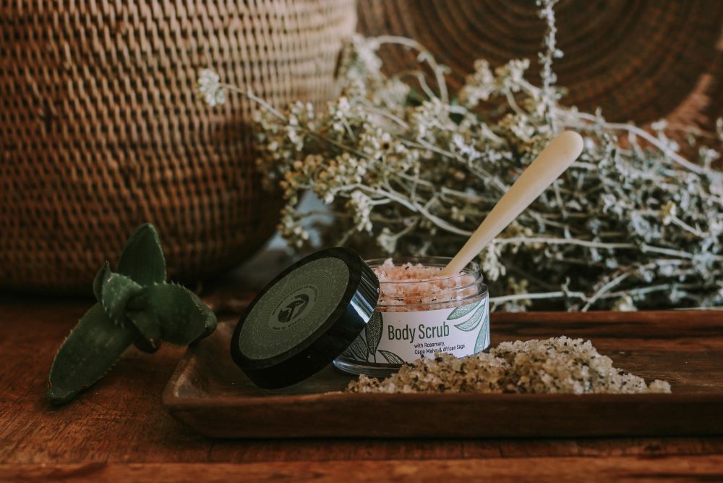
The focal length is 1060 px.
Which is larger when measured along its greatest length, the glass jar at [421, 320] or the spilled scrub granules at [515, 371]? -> The spilled scrub granules
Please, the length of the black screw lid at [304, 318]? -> 7.5 centimetres
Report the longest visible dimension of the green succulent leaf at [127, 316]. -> 8.1 centimetres
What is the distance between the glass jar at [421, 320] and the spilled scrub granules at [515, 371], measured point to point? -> 6.1 centimetres
